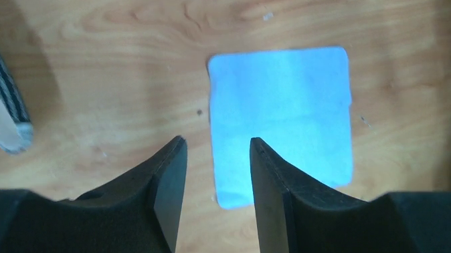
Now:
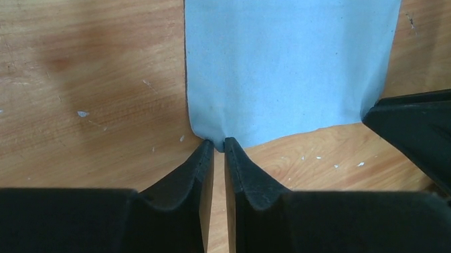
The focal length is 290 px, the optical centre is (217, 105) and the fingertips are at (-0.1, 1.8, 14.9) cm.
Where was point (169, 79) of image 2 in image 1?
[203, 165]
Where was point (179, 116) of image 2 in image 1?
[210, 186]
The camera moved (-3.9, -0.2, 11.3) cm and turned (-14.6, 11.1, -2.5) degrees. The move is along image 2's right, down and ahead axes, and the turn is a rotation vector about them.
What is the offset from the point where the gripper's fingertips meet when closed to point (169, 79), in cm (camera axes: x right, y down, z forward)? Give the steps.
In image 1: (203, 165)
Lens distortion: small
With the camera's turn undone = (203, 165) rotated by (14.6, -11.1, 2.5) degrees = (145, 89)
Shift in x = 145 - 169 = -24 px
Pixels from centre = 145 - 217 = -72 px
Depth = (focal length × move right - pixels from centre × move ahead) / shift = (290 × (-3.9) - (-72) × 11.3) / (-24) = (-1131 - (-813.6)) / (-24) = -317.4 / (-24) = 13.2 cm
Right of the camera = (x - centre x) × depth / focal length = (169 - 217) × 13.2 / 290 = -2.2 cm
Down from the camera = (y - centre y) × depth / focal length = (79 - 105) × 13.2 / 290 = -1.2 cm
Offset = (right, down, depth) - fingertips = (-2.2, -1.2, 13.2) - (-0.1, 1.8, 14.9) = (-2.1, -3.0, -1.7) cm
Between the fingers? no
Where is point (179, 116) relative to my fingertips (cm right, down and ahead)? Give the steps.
In image 1: (210, 186)
Lens distortion: small
With the camera's turn undone = (210, 186) rotated by (14.6, -11.1, 2.5) degrees = (152, 109)
Shift in x = 152 - 179 = -27 px
Pixels from centre = 152 - 217 = -65 px
Depth = (focal length × move right - pixels from centre × move ahead) / shift = (290 × (-3.9) - (-65) × 11.3) / (-27) = (-1131 - (-734.5)) / (-27) = -396.5 / (-27) = 14.7 cm
Right of the camera = (x - centre x) × depth / focal length = (179 - 217) × 14.7 / 290 = -1.9 cm
Down from the camera = (y - centre y) × depth / focal length = (116 - 105) × 14.7 / 290 = 0.6 cm
Offset = (right, down, depth) - fingertips = (-1.9, 0.6, 14.7) - (-0.1, 1.8, 14.9) = (-1.8, -1.2, -0.2) cm
Between the fingers? maybe
